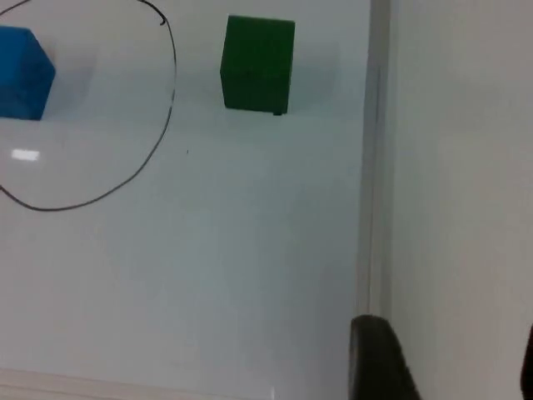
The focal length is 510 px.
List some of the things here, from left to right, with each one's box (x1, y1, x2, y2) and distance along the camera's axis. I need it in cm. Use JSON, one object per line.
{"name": "blue cube", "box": [0, 26, 56, 120], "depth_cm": 37.6}
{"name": "green cube", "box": [221, 16, 296, 115], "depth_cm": 36.0}

